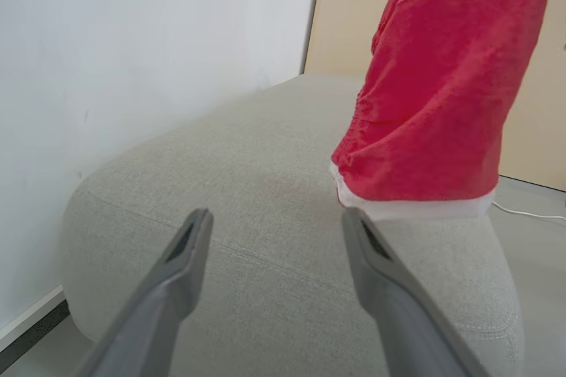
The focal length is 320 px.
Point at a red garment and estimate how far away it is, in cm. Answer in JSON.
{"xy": [417, 153], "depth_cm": 23.4}
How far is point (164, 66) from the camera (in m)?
0.66
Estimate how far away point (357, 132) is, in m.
0.27
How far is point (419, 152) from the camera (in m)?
0.23
